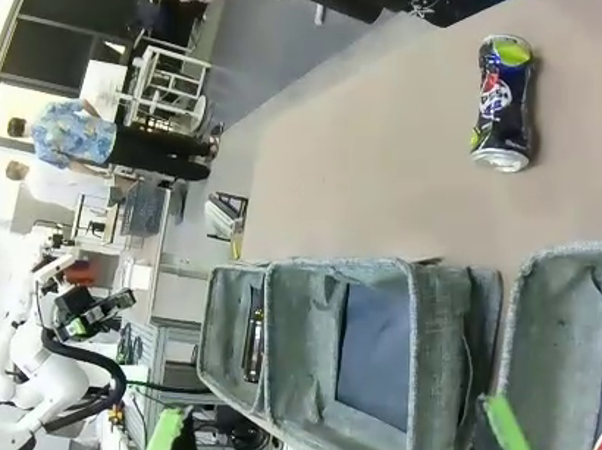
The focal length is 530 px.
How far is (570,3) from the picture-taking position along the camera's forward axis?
0.455 meters

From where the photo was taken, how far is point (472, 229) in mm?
533

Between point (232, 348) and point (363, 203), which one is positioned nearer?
point (363, 203)

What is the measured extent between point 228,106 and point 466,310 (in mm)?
4343

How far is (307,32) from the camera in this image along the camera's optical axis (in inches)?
132.49

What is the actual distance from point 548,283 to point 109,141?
4.248 meters

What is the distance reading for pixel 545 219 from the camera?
17.66 inches

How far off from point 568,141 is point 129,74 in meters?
5.517

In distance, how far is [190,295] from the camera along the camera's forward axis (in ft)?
12.211

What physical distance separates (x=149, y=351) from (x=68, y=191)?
311.1 centimetres

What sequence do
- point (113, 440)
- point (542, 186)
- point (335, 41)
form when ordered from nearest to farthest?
point (542, 186) → point (113, 440) → point (335, 41)

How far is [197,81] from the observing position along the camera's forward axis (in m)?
5.486

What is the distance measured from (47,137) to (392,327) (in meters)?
4.059

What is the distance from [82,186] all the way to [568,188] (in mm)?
4895

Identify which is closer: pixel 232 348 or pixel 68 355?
pixel 68 355

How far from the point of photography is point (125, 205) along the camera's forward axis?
8.220ft

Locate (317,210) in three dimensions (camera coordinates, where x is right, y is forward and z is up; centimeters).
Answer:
(2.7, 84.3, 2.4)

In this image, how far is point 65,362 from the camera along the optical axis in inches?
36.01

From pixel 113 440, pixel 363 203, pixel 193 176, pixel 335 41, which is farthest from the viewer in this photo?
pixel 193 176

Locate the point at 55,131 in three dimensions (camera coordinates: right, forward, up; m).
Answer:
(-1.997, 3.956, 0.784)

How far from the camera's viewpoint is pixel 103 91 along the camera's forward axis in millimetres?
4900

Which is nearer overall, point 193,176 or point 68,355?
point 68,355

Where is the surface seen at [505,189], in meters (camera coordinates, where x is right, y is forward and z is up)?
(0.203, 0.500, 0.037)
